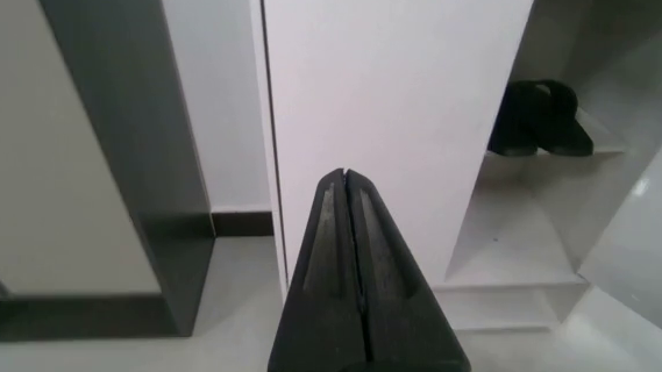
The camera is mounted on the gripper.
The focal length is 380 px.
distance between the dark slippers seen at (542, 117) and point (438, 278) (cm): 27.0
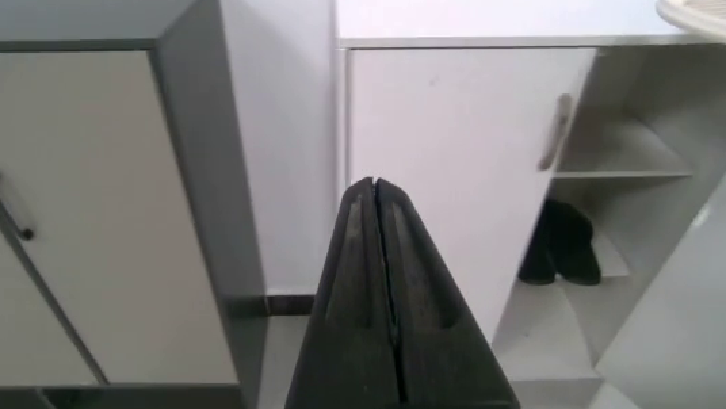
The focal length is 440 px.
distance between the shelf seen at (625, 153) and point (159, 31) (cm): 60.3
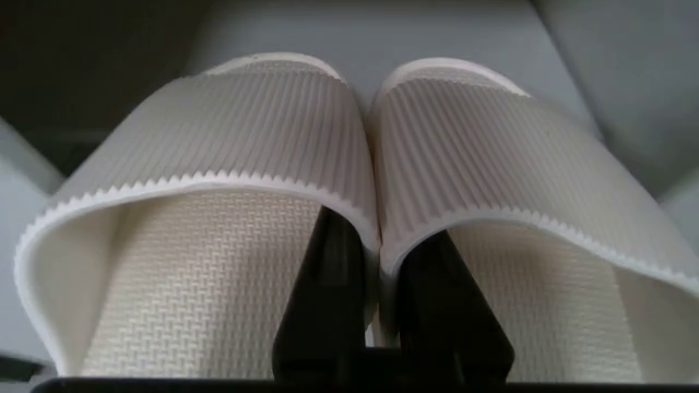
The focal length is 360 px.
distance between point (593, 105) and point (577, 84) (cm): 4.3
